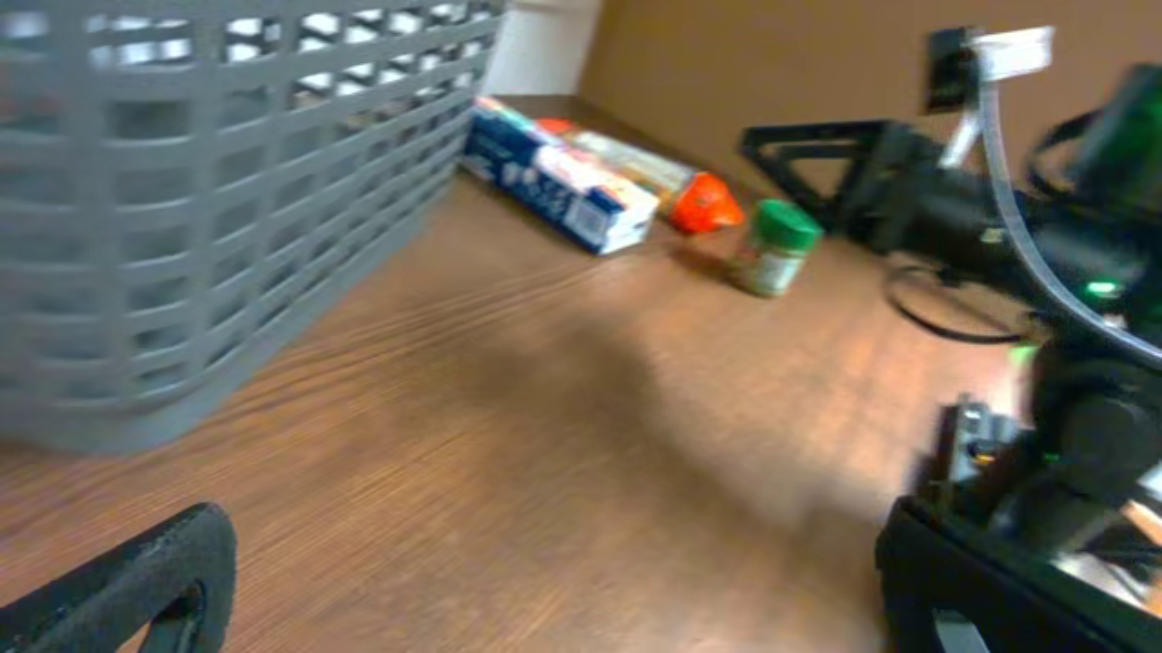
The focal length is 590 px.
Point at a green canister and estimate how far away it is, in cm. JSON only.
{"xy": [785, 234], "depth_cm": 58.5}
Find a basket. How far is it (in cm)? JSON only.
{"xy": [231, 129], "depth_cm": 19.4}
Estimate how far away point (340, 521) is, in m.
0.272
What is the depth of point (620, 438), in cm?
38.1
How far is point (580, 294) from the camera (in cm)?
51.1
